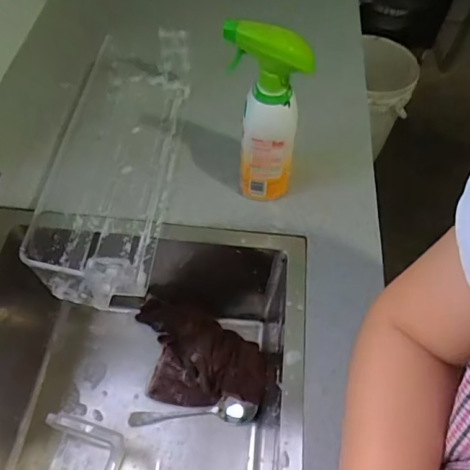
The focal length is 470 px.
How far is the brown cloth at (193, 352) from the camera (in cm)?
70.6
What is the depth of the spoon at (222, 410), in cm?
66.8
